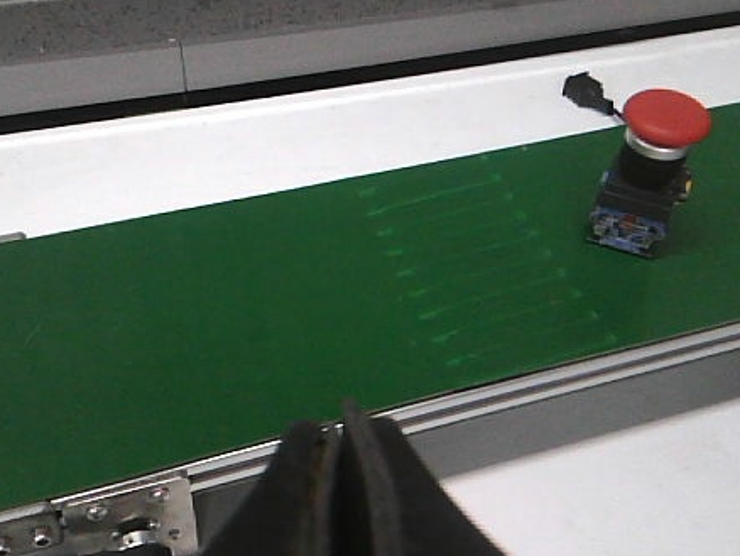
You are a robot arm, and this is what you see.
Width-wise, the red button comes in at 36 mm.
